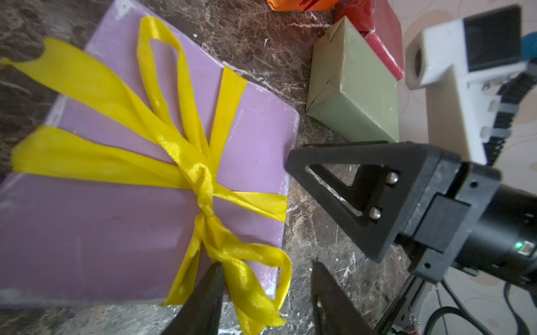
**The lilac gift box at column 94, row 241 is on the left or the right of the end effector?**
left

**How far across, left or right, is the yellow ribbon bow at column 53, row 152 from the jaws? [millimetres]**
left by 80

